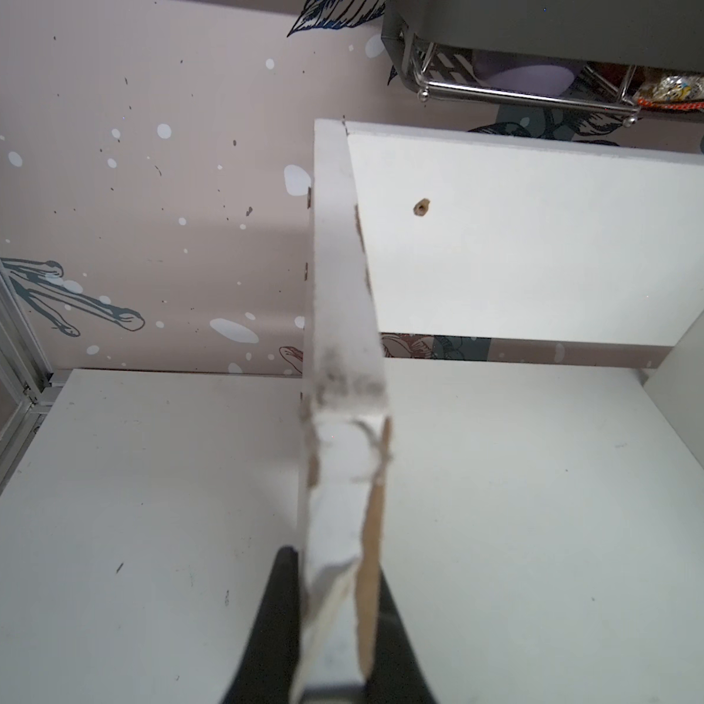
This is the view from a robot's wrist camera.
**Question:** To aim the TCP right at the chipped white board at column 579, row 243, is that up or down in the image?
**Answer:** up

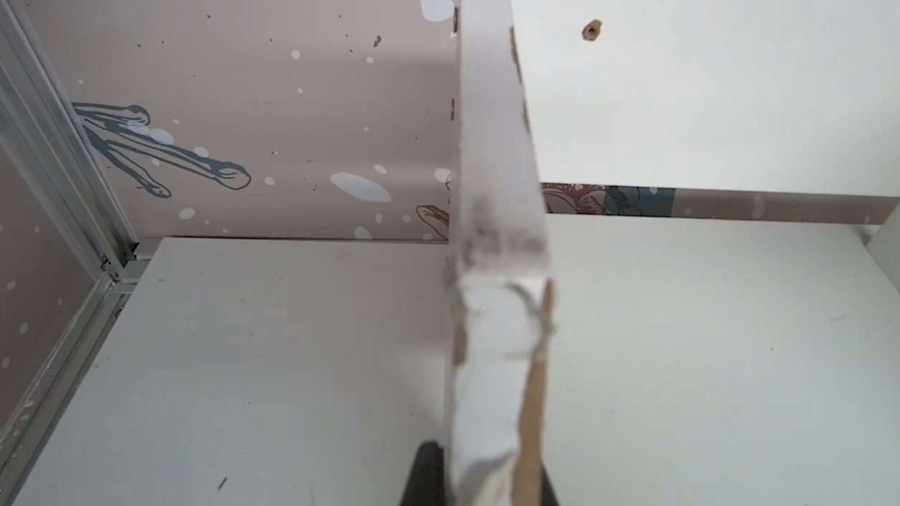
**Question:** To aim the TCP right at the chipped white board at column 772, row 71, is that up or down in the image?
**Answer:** up

